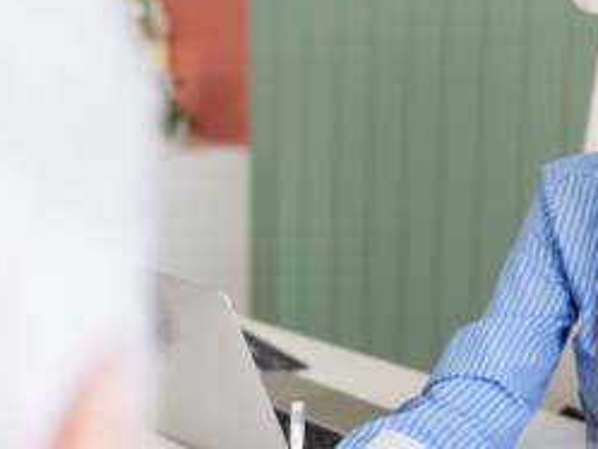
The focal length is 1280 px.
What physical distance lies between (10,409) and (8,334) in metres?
0.02

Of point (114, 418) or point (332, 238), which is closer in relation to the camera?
point (114, 418)

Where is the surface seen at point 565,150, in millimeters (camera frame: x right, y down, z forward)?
(512, -144, 2435)

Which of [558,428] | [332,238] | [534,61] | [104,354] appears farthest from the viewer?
[332,238]

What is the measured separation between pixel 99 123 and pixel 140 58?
0.10 ft

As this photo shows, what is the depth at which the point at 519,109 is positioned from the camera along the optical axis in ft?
8.13

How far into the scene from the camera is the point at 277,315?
9.99 ft

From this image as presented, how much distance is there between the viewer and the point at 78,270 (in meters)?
0.36

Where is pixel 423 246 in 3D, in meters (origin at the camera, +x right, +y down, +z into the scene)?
(0.26, 0.05, 2.71)

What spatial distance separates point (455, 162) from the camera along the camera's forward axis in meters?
2.62

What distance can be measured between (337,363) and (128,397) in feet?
4.15

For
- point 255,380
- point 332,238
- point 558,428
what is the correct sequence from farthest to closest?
point 332,238, point 558,428, point 255,380

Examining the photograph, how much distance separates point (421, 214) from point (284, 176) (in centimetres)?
39

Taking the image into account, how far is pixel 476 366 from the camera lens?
1347 mm

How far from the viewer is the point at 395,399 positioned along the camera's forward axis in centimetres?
150

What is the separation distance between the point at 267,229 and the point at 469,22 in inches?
30.0

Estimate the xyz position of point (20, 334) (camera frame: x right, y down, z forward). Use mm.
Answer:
(-74, 30, 354)

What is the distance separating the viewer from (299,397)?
1.48 meters

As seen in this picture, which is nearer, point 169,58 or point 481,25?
point 481,25

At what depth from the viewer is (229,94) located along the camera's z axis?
3.02 meters

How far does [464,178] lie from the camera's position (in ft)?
8.54

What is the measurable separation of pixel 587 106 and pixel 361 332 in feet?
2.58

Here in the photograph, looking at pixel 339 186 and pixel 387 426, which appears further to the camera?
pixel 339 186
